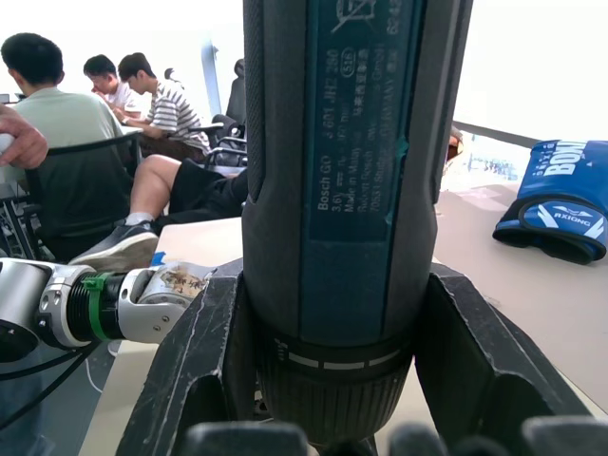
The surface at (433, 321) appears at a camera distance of 73 millimeters.
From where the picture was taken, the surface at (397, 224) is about 61 millimeters away.
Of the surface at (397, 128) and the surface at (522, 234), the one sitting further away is the surface at (522, 234).
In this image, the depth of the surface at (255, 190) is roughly 65 millimeters.
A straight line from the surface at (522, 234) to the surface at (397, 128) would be 542 millimeters long.
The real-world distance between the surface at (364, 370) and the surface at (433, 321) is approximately 16 millimeters.
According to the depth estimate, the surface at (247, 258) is 71 millimeters from the camera.
